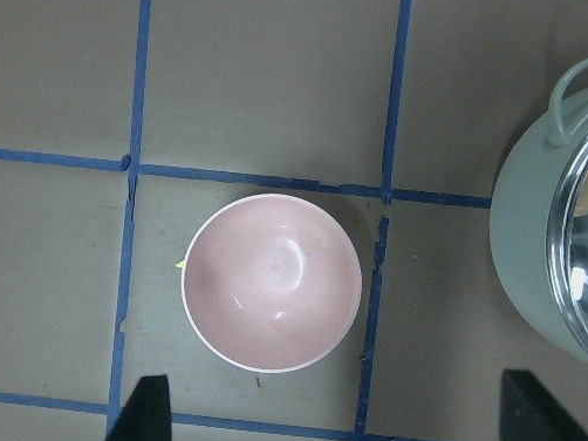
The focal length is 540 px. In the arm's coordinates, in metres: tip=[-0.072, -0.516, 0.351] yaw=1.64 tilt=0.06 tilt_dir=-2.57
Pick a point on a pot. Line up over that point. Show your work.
Pot: pixel (552, 278)
Where the gripper would land: (314, 238)
Error right in the image ≈ 0.168 m
Error up in the image ≈ -0.017 m
Image right, in the arm's axes = (cos(yaw), sin(yaw)) = (cos(1.64), sin(1.64)) = (-0.069, 0.998)
Image up, in the arm's axes = (-sin(yaw), cos(yaw)) = (-0.998, -0.069)
Move = error right · image right + error up · image up = 0.168 · (-0.069, 0.998) + (-0.017) · (-0.998, -0.069) = (0.005, 0.169) m
Target = tip + move = (-0.072, -0.516) + (0.005, 0.169) = (-0.067, -0.347) m
Length of the move = √(0.005² + 0.169²) = 0.169 m
Lined up before moving (within 0.02 m)? 0.169 ≥ 0.02, so no
